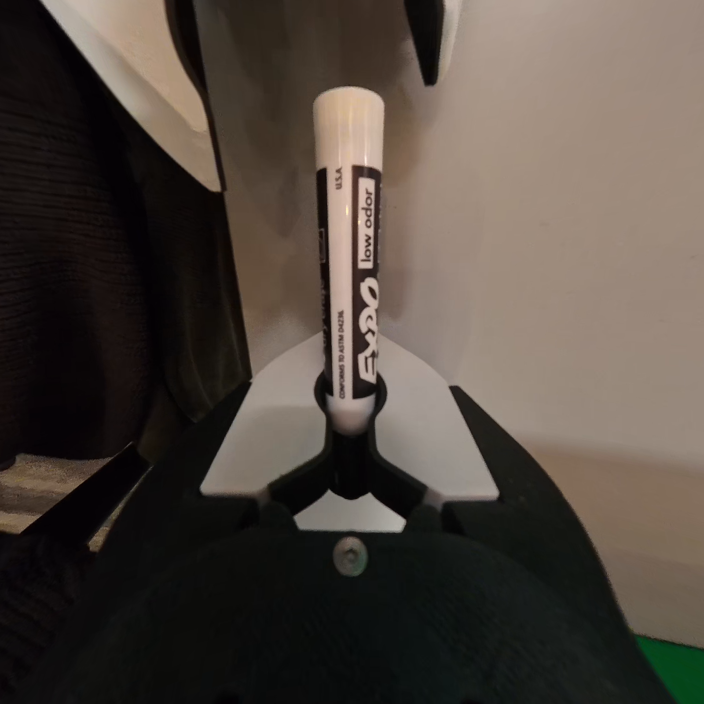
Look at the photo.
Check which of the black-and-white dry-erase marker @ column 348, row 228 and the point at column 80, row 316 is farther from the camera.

The point at column 80, row 316.

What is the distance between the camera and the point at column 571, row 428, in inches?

6.4 inches.

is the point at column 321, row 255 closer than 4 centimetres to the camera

No.

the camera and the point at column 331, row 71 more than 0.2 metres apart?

No.

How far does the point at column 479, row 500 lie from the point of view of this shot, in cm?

6.4 centimetres.

